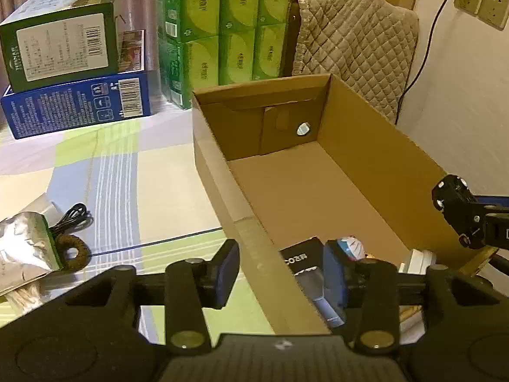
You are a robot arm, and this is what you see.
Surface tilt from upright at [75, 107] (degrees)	1°
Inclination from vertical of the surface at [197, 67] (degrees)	2°
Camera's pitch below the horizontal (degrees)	47°
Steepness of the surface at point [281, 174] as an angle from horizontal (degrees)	0°
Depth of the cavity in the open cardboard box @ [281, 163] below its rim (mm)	128 mm
